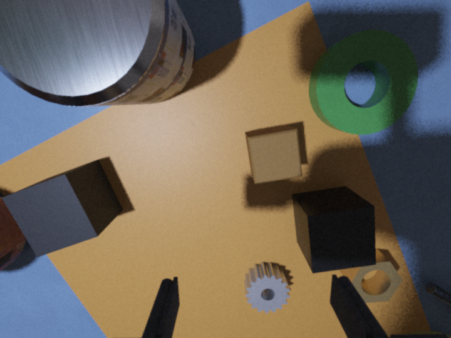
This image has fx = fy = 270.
- Are the jaws nearer the gear or the cube at (334, 229)?
- the cube
- Can you tell me the distance from the gripper's fingers to the can at (96, 50)?
- 0.112 meters
- From the tips of the fingers, how far is it to the cube at (64, 208)?
- 0.141 meters
- Which one is the hand closer to, the spot at pixel (25, 164) or the nut?
- the nut
- How far do I need to slide sideways to line up with the roll of tape at (386, 71)?
- 0.100 meters right
- how to center the jaws on the block at (274, 154)? left or right, up or down, how much
- 0.021 meters right, 0.040 meters up
- Does the ray from the fingers go within 0.009 meters of the spot at pixel (266, 196)?
- no
- To get the roll of tape at (386, 71) straight ahead of the gripper, up or down in its camera view?
- up
